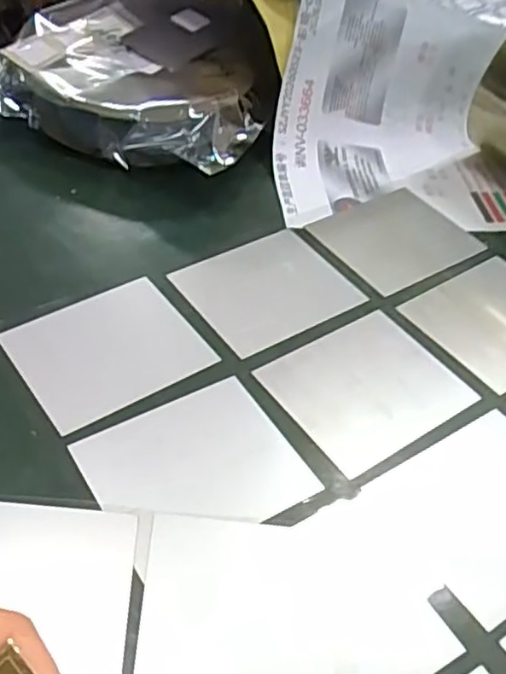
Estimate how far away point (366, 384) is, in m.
0.35
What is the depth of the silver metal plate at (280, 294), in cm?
40.5
